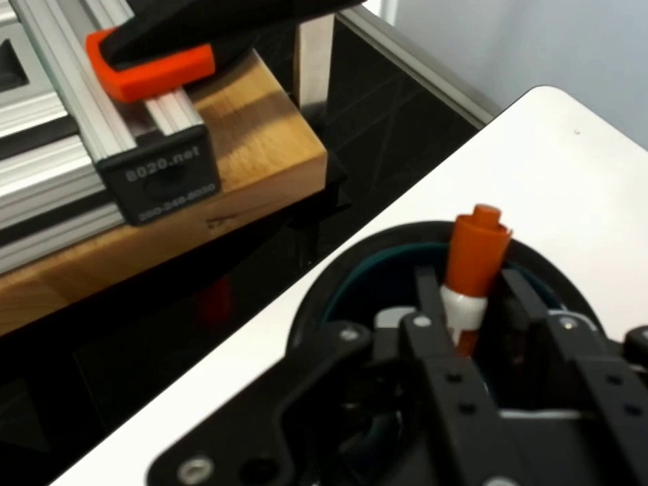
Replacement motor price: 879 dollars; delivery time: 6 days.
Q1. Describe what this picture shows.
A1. A black gripper holds an orange and white marker over a dark round container on a white surface, next to a wooden tabletop with a metal rail and an orange and black clamp.

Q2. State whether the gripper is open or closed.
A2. Closed around the marker.

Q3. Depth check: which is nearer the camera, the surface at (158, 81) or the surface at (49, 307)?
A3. the surface at (158, 81)

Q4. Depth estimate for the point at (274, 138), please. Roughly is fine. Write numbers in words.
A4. twenty-three centimetres

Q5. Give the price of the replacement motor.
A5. 879 dollars.

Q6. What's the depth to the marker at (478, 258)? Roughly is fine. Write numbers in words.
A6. sixteen centimetres

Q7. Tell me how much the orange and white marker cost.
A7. I can't tell what the marker cost from a photo.

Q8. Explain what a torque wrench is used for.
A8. A torque wrench is used to tighten a bolt or nut to a specific torque.

